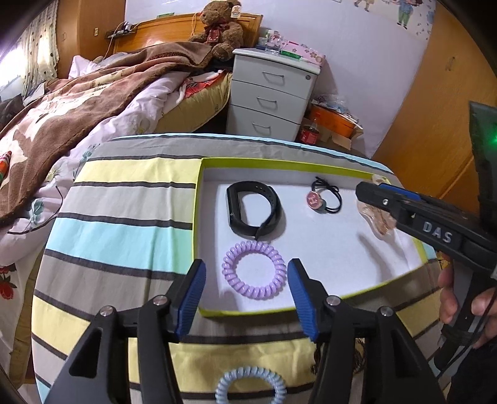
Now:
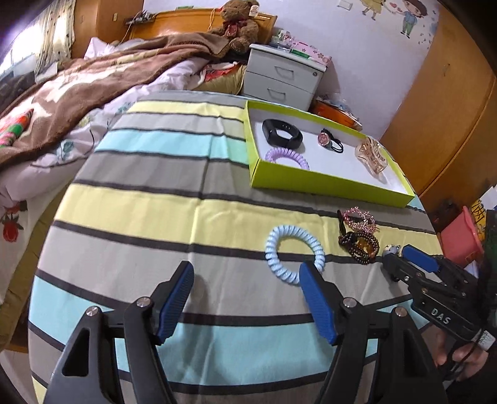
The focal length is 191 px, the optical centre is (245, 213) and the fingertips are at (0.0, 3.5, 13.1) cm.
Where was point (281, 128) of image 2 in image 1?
[254, 190]
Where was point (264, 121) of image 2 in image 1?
[228, 189]
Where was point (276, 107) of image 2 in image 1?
[244, 160]
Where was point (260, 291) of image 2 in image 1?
out of view
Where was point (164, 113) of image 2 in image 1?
[109, 184]
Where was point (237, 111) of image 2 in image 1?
[197, 167]
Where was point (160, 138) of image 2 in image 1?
[100, 235]
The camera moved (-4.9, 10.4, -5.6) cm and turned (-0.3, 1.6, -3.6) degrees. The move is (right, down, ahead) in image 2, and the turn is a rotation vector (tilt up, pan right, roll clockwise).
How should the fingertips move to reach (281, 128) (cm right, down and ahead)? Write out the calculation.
Same point in image 1: (254, 190)
Lens distortion: too large to triangulate
Estimated depth ≈ 26.7 cm
Right of the camera ≈ 5.4 cm
Down from the camera ≈ -13.0 cm
From the fingertips = (right, down, depth) − fingertips = (5.4, -13.0, 26.7) − (0.0, 3.5, 13.1) = (5.4, -16.5, 13.6) cm
Is that point where the fingertips would close? no
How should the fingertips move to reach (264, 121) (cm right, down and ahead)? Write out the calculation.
Same point in image 1: (228, 189)
Lens distortion: too large to triangulate
Estimated depth ≈ 24.5 cm
Right of the camera ≈ 2.7 cm
Down from the camera ≈ -12.9 cm
From the fingertips = (right, down, depth) − fingertips = (2.7, -12.9, 24.5) − (0.0, 3.5, 13.1) = (2.7, -16.4, 11.4) cm
Is that point where the fingertips would close? no
